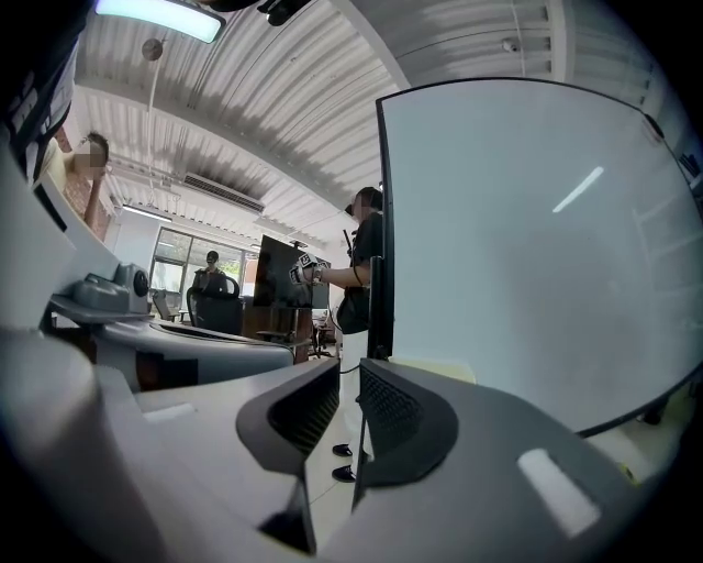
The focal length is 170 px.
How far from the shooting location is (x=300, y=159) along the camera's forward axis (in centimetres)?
197.2

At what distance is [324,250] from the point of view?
190.78 inches

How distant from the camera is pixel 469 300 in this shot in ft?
0.711

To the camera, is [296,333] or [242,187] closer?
[296,333]

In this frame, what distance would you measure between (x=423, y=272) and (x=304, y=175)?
268.2 cm

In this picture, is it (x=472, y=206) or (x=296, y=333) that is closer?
(x=472, y=206)

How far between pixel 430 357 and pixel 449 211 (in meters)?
0.244

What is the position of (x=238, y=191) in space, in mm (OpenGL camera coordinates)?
(-2108, 1631, -2536)

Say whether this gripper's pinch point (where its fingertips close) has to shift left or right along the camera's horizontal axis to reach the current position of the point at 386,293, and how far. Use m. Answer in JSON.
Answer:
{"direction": "right", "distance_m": 0.065}

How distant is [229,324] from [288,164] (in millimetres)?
2208

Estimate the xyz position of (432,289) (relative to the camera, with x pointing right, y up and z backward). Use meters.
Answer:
(0.126, -0.017, -0.246)

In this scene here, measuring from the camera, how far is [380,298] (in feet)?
0.899

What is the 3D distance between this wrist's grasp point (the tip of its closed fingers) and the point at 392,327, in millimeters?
172

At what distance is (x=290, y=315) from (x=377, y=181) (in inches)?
93.81

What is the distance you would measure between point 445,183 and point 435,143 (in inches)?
4.78

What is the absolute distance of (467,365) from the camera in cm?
19.7

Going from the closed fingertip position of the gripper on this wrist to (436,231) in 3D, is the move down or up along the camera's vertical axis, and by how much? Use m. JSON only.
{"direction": "up", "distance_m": 0.134}

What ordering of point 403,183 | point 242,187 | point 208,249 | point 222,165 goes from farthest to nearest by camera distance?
point 208,249
point 242,187
point 222,165
point 403,183

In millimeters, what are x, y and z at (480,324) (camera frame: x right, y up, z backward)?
(188, -67, -202)

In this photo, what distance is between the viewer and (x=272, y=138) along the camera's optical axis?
61.70 inches

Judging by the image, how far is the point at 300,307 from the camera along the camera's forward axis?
6.277ft

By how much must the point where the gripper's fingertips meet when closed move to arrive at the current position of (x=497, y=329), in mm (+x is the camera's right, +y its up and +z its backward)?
(217, -20, -83)

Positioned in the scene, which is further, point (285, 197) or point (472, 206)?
point (285, 197)

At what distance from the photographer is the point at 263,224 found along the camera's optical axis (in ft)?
11.927

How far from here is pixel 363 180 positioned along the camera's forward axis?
2435mm

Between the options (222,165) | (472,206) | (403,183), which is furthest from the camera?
(222,165)

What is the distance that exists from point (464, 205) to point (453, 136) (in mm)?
191
